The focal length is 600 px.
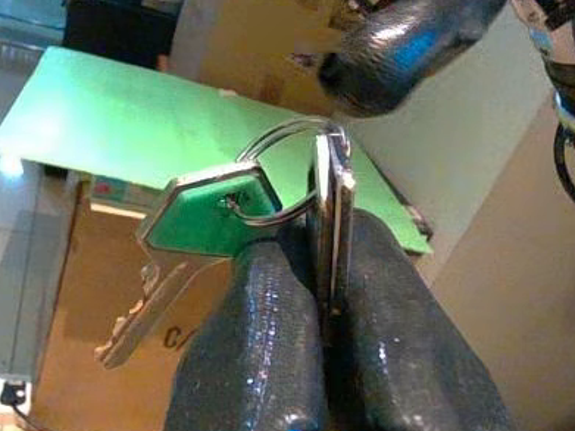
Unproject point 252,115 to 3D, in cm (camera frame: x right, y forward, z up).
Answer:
(-6.3, 106.1, 17.9)

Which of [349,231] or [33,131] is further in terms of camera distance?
[33,131]

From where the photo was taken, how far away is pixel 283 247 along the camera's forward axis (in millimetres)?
81

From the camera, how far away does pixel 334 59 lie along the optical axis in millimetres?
111

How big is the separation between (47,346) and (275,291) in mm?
906

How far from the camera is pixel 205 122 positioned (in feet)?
3.149

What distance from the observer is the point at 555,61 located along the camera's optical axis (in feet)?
0.893

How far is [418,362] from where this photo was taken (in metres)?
0.064

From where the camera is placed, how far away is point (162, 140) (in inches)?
34.00

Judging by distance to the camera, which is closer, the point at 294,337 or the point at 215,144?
the point at 294,337

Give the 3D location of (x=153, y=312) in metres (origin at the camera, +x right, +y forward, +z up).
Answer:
(-0.028, 0.126, -0.020)

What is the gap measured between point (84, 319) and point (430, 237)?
551mm

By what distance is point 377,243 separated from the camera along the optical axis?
8.1cm

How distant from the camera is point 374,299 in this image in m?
0.072

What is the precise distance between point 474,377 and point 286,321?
0.021 metres

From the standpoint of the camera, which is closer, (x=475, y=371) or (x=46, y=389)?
(x=475, y=371)

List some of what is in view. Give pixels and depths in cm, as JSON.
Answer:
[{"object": "keys", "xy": [216, 221], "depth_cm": 10.1}]

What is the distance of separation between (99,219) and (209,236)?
2.434 feet
